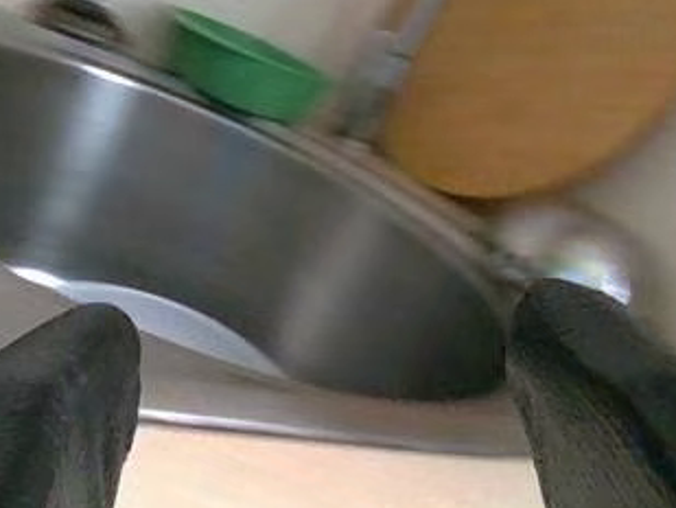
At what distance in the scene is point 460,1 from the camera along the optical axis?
744 mm

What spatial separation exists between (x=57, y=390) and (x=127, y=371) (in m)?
0.024

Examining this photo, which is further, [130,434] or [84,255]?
[84,255]

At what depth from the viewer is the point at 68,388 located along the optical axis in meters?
0.075

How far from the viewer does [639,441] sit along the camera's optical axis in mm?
72

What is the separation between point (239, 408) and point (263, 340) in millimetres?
365

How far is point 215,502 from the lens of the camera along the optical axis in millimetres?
185

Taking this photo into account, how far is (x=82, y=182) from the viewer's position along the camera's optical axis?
22.64 inches

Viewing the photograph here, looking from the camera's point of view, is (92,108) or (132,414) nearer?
(132,414)

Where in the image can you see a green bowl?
(246, 64)

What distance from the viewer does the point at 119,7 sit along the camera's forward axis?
0.667 meters

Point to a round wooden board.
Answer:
(563, 22)

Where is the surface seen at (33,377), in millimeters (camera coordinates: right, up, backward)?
(-27, -11, -77)

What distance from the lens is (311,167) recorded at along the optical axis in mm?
621

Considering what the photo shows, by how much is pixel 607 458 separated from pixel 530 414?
0.023 m

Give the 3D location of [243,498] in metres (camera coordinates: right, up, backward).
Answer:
(-0.021, -0.054, -0.192)

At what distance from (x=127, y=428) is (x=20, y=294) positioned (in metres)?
0.151

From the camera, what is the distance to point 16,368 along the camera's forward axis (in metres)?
0.078

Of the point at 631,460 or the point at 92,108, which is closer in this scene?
the point at 631,460
